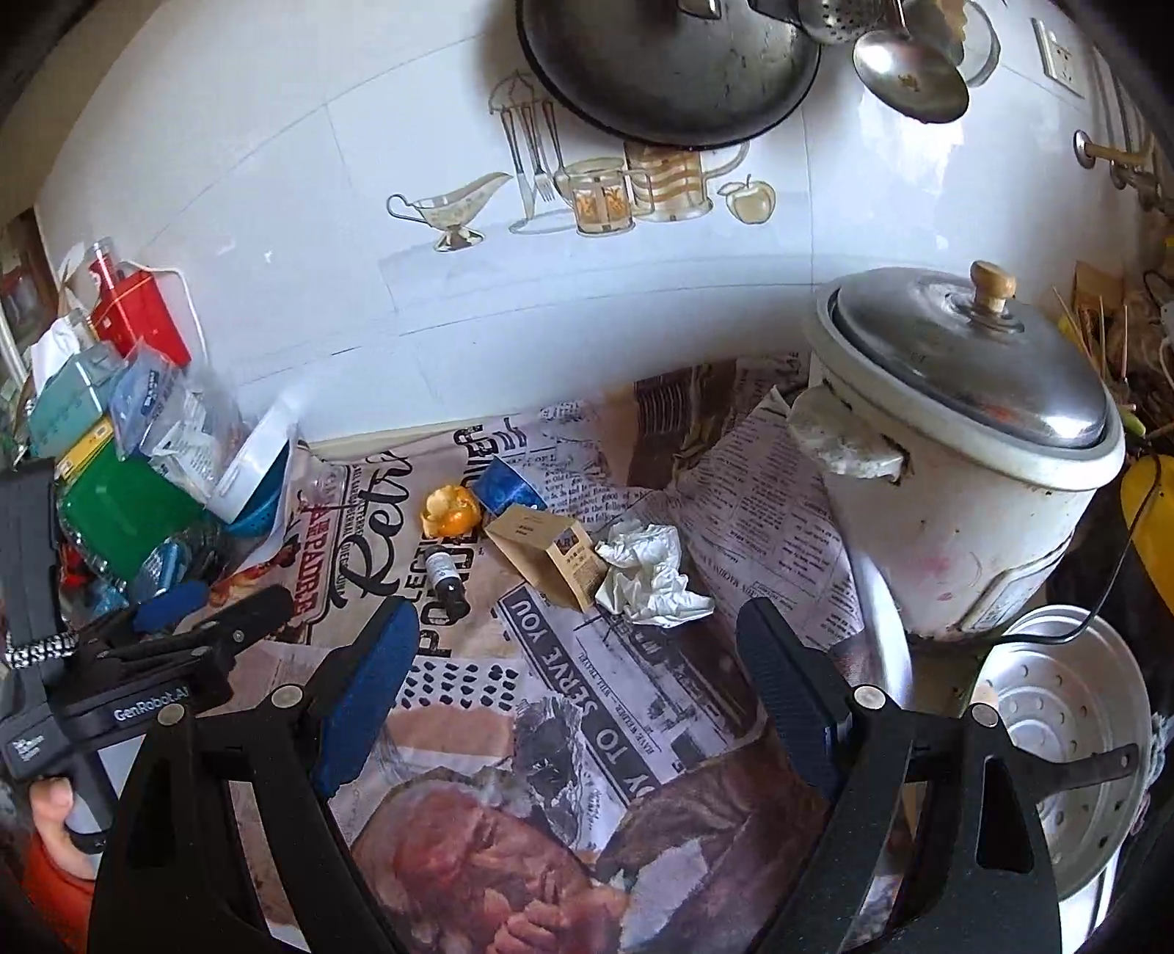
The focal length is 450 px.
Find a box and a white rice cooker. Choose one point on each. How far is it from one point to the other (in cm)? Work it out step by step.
Box: pixel (548, 548), depth ≈ 31.4 cm
White rice cooker: pixel (947, 518), depth ≈ 16.3 cm
Gap across the image ≈ 20.1 cm
Depth gap = 31.4 − 16.3 = 15.1 cm
Distance = √(gap across the image² + depth gap²) = √(20.1² + 15.1²) = 25.1 cm
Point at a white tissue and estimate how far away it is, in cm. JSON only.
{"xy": [646, 584], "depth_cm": 30.4}
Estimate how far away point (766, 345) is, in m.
0.40
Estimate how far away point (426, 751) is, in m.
0.27
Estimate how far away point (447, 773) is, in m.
0.26
